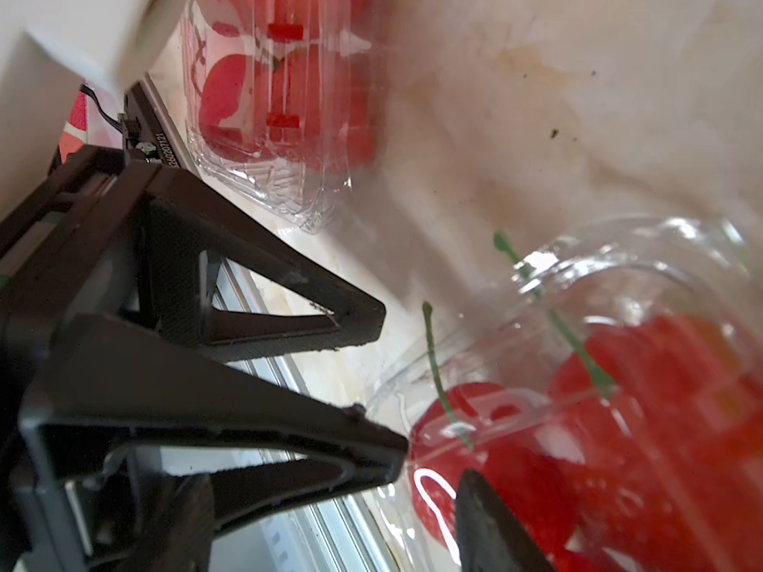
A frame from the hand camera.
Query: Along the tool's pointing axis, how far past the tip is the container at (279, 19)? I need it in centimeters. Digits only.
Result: 8.3
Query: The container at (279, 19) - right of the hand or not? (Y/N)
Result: N.
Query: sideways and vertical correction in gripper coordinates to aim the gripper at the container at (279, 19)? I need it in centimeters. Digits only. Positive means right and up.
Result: -1.5, 8.4
